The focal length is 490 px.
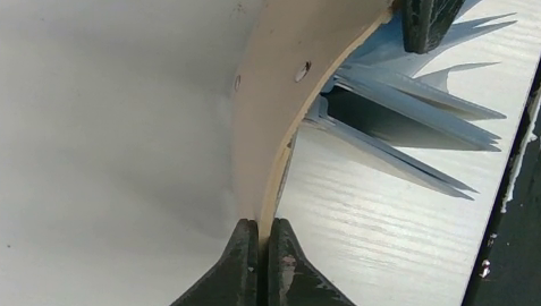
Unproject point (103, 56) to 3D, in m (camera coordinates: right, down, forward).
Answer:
(-0.077, -0.045, 0.227)

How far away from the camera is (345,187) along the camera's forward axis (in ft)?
0.774

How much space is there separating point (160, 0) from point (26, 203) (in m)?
0.115

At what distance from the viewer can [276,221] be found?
13.7 cm

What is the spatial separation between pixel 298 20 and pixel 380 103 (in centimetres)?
4.2

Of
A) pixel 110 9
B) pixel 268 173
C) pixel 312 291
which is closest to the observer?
pixel 312 291

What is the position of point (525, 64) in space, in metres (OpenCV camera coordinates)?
(0.121, -0.042, 0.231)

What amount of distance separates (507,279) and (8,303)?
248mm

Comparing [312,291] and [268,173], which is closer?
[312,291]

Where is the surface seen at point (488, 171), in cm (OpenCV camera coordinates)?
(10.6, 0.9, 23.7)

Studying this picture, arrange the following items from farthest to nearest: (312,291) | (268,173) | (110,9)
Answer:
(110,9) > (268,173) > (312,291)

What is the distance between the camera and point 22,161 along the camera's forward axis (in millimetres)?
232

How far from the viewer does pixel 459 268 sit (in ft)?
0.792

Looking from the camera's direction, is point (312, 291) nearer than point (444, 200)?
Yes

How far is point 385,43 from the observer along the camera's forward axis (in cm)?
13.7

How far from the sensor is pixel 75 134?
0.231m

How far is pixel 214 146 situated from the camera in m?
0.233

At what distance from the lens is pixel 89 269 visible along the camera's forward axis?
0.238 metres

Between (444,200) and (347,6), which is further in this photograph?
(444,200)

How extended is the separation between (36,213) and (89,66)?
75 millimetres

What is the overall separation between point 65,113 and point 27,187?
1.58 inches

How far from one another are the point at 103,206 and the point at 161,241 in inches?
1.27

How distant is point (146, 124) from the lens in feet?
0.757
